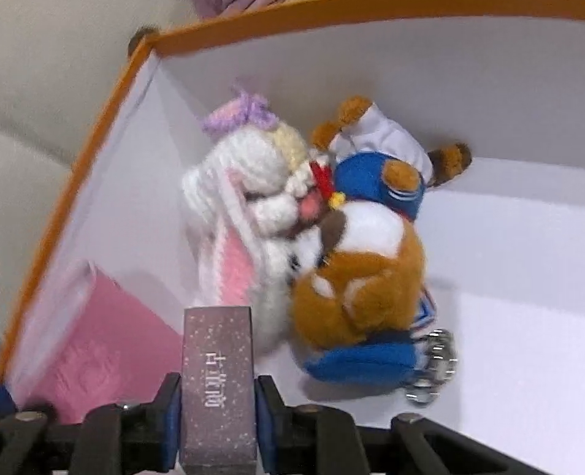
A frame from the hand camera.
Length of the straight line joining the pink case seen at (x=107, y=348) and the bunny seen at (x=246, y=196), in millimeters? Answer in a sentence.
In the real scene, the pink case seen at (x=107, y=348) and the bunny seen at (x=246, y=196) are separated by 91mm, point to point.

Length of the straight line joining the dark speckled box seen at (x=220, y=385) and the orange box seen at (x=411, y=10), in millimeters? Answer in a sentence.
In the real scene, the dark speckled box seen at (x=220, y=385) and the orange box seen at (x=411, y=10) are separated by 139mm, point to point.

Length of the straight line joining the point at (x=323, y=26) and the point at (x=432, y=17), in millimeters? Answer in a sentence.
In the real scene, the point at (x=323, y=26) and the point at (x=432, y=17) are separated by 45mm, point to point.

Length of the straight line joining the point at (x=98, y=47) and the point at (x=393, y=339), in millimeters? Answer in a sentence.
In the real scene, the point at (x=98, y=47) and the point at (x=393, y=339) are separated by 341mm, point to point.

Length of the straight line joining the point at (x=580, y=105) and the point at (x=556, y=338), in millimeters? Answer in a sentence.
In the real scene, the point at (x=580, y=105) and the point at (x=556, y=338) are separated by 97mm, point to point.

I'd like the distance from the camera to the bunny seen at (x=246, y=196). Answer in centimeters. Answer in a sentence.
The distance from the camera to the bunny seen at (x=246, y=196) is 20.1cm.

